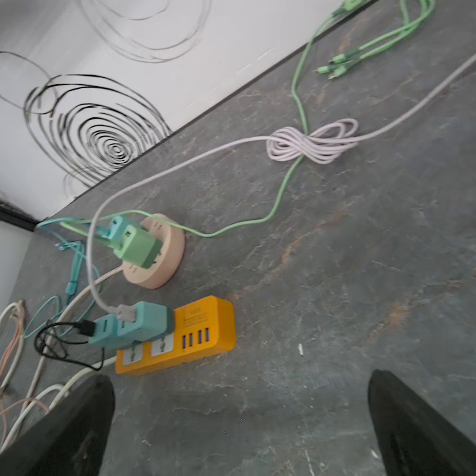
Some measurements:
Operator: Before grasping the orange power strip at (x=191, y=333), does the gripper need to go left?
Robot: Yes.
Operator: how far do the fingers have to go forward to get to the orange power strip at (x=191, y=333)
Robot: 14.9 cm.
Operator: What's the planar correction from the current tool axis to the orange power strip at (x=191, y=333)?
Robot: Left: 4.8 cm, down: 13.3 cm.
